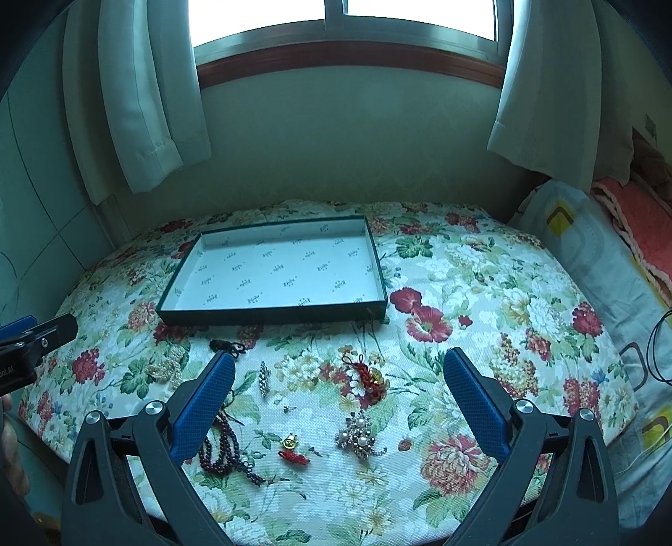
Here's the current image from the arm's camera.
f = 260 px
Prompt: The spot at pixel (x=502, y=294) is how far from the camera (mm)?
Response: approximately 348 millimeters

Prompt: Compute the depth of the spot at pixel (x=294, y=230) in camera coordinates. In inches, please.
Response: approximately 18.5 inches

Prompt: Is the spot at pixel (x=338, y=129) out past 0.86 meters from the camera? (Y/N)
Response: N

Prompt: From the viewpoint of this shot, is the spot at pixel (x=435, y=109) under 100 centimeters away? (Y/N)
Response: Y

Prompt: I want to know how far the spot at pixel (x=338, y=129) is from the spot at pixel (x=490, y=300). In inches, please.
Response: approximately 20.0 inches

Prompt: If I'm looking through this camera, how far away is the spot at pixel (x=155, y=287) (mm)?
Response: approximately 396 millimeters

